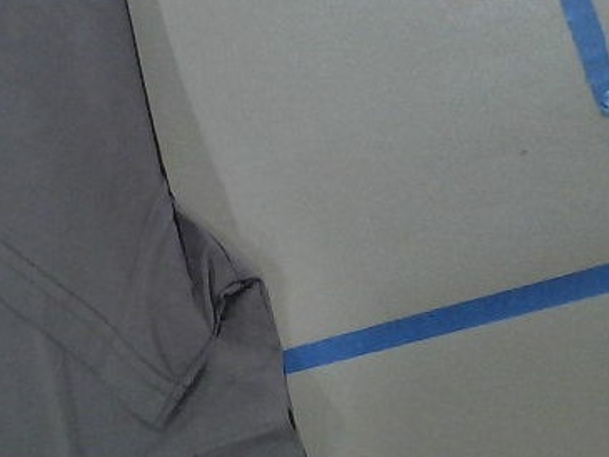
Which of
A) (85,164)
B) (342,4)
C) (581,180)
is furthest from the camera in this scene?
(85,164)

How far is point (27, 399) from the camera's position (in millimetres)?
340

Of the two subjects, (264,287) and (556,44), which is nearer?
(556,44)

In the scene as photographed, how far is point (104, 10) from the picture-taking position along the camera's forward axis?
34.0cm

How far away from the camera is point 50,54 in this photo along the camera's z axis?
345 millimetres

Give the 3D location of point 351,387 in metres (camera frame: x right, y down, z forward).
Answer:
(0.018, 0.062, 0.305)

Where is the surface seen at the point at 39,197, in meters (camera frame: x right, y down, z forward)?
(-0.121, -0.014, 0.343)

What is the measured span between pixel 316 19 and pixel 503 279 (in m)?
0.127

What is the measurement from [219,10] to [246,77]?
32 millimetres

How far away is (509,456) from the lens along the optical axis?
0.290 metres

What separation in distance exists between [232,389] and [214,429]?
0.018m

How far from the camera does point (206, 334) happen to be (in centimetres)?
31.9

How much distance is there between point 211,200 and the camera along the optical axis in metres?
0.325

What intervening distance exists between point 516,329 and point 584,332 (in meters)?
0.023

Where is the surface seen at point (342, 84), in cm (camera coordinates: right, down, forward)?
(1.5, -5.8, 31.2)

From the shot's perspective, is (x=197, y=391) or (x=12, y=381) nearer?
(x=197, y=391)

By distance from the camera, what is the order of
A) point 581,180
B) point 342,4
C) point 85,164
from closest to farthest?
point 581,180, point 342,4, point 85,164

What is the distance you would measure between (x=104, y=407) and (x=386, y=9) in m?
0.204

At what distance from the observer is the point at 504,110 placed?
11.62 inches

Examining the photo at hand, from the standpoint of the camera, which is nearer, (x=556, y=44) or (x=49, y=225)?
(x=556, y=44)

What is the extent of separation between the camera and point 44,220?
34.2 cm

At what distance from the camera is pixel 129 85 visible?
335 millimetres

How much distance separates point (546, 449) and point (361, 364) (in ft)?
0.236
